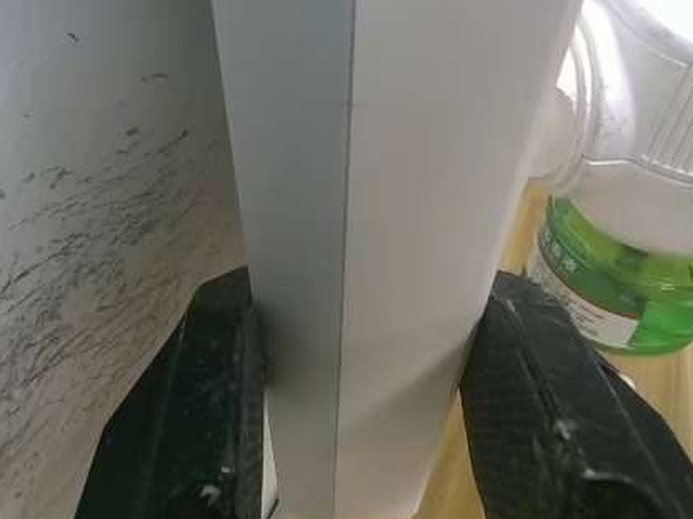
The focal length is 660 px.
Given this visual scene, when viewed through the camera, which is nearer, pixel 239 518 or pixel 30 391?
pixel 239 518

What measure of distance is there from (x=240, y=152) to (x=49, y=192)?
3.3 cm

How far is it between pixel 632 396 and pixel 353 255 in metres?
0.031

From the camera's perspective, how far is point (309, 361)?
0.083 m

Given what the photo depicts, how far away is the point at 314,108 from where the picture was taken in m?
0.060

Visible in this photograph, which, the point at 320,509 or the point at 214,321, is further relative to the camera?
the point at 320,509

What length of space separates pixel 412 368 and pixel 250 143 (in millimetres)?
36

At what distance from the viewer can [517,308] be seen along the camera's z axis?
78 millimetres

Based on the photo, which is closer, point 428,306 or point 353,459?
point 428,306

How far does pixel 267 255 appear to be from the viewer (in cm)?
7.3

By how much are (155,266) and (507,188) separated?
0.068m

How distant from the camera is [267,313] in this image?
79 mm

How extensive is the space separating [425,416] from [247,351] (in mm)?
32

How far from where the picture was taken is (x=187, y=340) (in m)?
0.073

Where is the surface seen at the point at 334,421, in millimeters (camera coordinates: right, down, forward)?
(-2, 22, 93)

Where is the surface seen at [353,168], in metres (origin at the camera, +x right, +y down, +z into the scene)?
(0.001, -0.009, 0.063)

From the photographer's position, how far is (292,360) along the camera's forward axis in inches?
3.29

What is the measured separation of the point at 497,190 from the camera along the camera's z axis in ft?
0.216

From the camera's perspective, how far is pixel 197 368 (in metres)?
0.069

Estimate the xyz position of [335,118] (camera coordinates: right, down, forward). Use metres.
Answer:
(-0.001, -0.013, 0.061)

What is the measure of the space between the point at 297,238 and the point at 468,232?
0.058 ft
